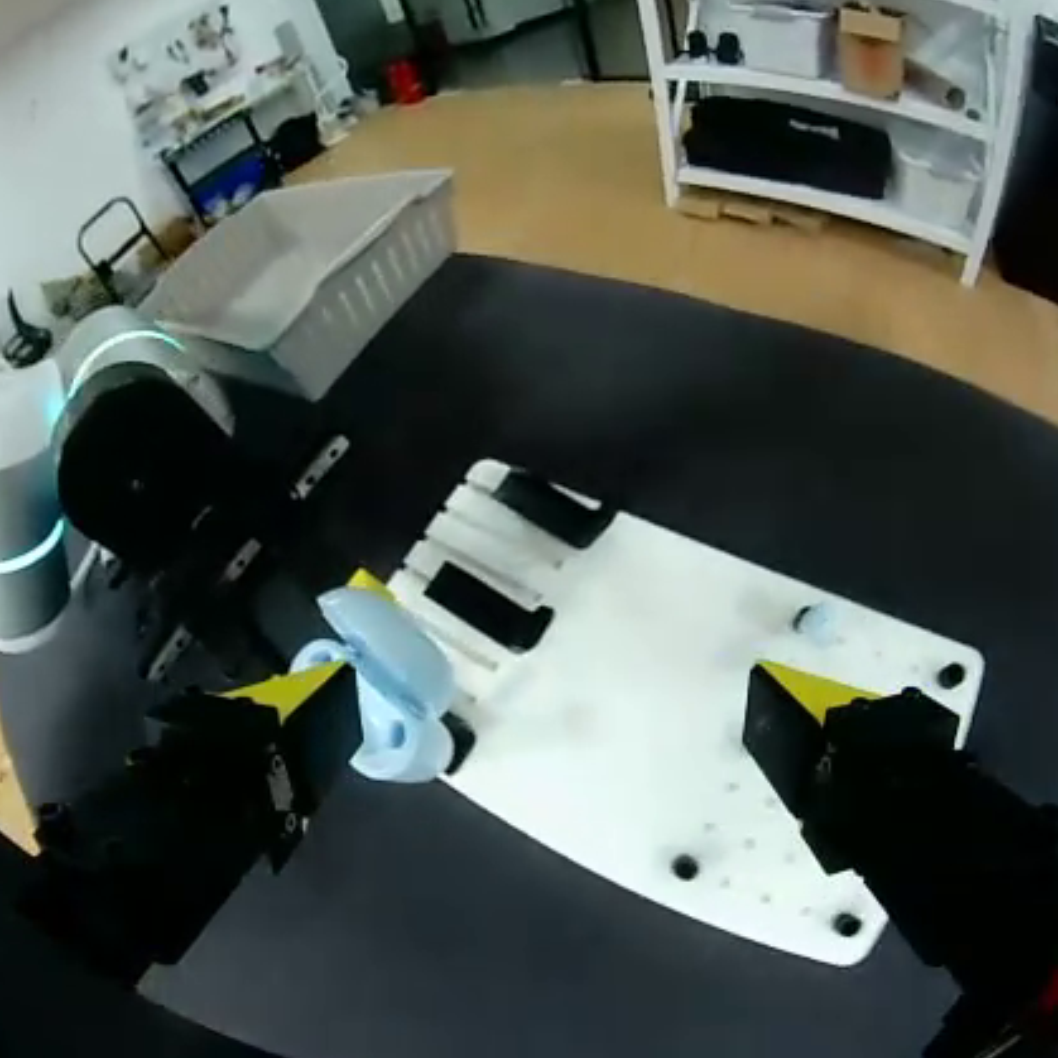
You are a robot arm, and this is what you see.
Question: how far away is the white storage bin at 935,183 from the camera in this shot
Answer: 1.225 meters

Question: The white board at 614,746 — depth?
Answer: 0.212 meters

